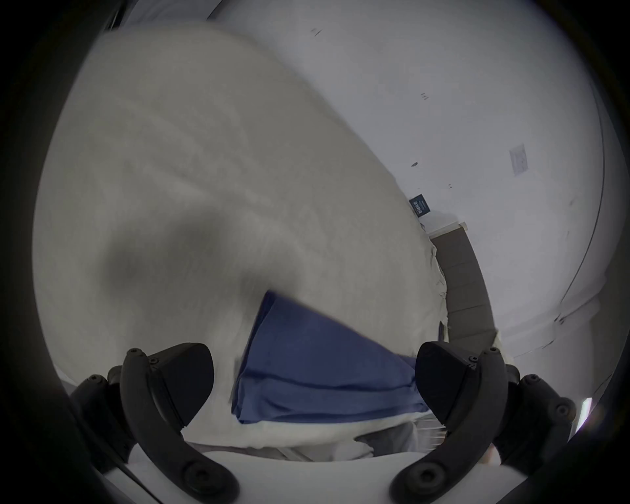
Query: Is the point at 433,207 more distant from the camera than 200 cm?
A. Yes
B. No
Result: B
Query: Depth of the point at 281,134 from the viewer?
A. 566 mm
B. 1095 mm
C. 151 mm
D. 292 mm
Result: D
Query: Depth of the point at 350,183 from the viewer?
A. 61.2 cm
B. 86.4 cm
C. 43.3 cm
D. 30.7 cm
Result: C
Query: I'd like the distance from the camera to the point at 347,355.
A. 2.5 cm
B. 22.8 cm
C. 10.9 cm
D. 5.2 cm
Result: B
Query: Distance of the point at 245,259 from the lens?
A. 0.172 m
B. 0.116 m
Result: A
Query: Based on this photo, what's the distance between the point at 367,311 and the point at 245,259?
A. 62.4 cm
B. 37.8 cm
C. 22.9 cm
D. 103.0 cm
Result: C
